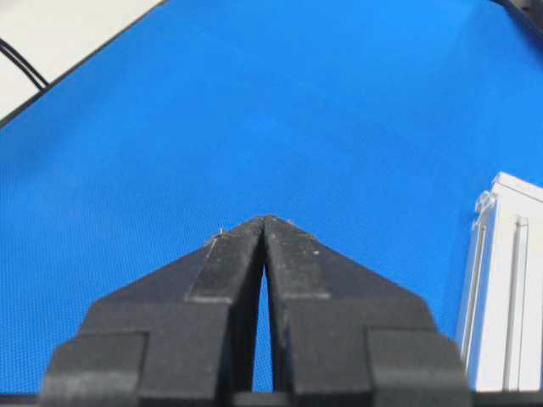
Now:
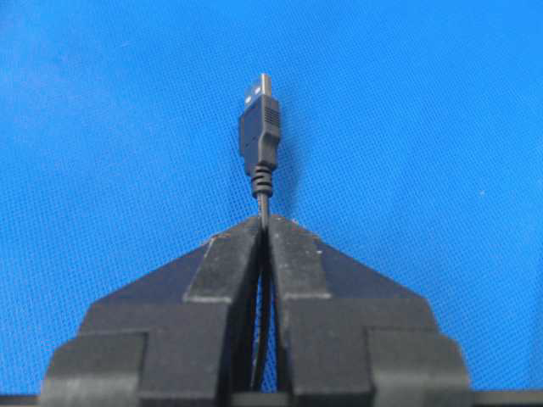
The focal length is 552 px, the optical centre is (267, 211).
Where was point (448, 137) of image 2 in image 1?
hidden
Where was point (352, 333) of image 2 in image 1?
on the gripper
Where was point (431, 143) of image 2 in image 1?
hidden
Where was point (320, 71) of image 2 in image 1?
hidden
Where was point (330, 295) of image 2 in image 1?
on the gripper
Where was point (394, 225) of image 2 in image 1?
hidden
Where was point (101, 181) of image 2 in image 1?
hidden
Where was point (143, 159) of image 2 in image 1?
hidden
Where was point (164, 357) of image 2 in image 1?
on the gripper
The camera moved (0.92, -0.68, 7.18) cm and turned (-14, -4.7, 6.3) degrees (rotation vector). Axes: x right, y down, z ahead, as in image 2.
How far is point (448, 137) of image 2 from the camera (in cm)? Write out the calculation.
Match in image 1: hidden, so can't triangulate
Estimated depth ≈ 20.6 cm
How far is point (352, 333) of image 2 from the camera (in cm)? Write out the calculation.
Match in image 1: it moves with the camera, so can't triangulate
Estimated depth ≈ 8.4 cm
